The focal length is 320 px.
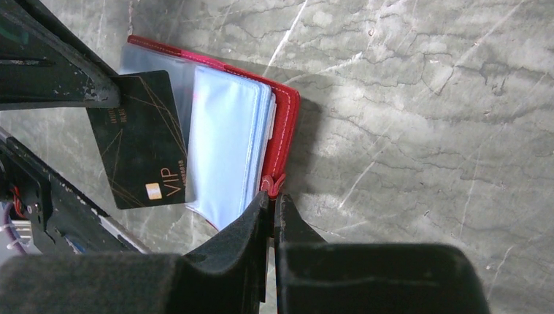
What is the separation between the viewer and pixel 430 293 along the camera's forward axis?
3.0 centimetres

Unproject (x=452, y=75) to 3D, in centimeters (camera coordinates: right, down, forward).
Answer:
(7.0, -3.3, 12.4)

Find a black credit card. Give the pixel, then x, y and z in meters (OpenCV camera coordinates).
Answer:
(144, 142), at (-0.082, -0.009, 0.197)

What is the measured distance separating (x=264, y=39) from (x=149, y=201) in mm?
126

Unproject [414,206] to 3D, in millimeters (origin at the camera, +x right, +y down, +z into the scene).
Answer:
(63, 23, 142)

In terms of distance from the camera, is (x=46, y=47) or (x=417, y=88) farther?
(x=46, y=47)

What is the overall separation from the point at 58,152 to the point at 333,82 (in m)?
0.32

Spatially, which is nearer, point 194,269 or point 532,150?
point 194,269

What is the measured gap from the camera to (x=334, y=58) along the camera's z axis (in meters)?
0.15

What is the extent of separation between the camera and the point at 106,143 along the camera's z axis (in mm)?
198

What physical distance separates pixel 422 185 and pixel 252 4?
0.13 metres

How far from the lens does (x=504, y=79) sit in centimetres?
11.5

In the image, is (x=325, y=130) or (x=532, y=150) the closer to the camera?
(x=532, y=150)

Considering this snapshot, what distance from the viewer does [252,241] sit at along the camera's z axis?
0.09 metres

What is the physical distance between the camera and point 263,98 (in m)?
0.15

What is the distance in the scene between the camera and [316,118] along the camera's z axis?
16.2 centimetres

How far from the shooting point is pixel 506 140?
0.386 ft

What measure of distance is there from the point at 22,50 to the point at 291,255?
0.621ft
